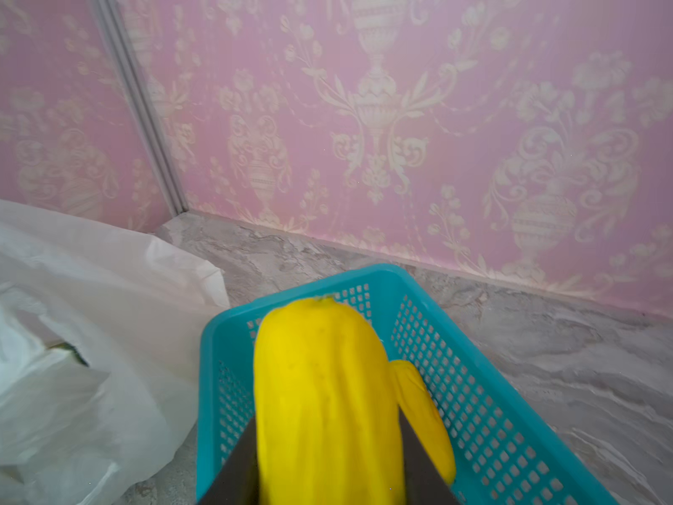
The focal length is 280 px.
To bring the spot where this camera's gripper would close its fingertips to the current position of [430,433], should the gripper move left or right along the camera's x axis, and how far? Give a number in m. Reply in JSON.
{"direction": "right", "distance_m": 0.097}

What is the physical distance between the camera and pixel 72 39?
22.03 inches

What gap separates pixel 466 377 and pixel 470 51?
1.319ft

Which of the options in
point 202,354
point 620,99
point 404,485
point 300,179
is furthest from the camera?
point 300,179

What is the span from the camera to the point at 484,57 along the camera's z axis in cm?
40.1

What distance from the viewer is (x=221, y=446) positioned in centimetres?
24.3

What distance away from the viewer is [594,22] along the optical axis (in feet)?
1.125

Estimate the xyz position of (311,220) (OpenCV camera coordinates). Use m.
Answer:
(-0.062, -0.074, 0.682)

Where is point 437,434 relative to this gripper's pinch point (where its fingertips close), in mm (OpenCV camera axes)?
(103, 121, 194)

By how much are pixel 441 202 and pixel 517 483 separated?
1.283 ft

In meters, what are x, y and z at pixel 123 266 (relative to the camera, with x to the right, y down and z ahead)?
(-0.238, 0.014, 0.306)

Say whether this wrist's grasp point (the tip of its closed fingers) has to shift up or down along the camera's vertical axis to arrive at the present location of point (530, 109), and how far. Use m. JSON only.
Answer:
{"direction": "up", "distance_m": 0.239}

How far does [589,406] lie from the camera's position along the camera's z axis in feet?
1.157

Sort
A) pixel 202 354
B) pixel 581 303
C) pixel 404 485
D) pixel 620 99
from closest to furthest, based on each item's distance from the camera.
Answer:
pixel 404 485 < pixel 202 354 < pixel 620 99 < pixel 581 303

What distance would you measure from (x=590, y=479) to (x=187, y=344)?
0.378 meters

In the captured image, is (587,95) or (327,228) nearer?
(587,95)

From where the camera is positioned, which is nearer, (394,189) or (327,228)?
(394,189)

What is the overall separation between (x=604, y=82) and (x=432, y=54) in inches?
8.50

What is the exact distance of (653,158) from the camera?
1.254 feet

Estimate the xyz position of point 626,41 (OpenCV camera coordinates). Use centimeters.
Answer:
(33.9, -23.1, 34.1)

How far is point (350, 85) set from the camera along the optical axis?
49.3 centimetres

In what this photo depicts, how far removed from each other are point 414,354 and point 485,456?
12.1 centimetres

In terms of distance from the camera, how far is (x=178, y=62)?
612 mm

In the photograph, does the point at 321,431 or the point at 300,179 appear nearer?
the point at 321,431

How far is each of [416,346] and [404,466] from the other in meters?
0.323

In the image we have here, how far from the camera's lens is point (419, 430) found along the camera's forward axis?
0.294 m

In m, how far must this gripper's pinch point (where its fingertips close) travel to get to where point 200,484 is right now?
0.191
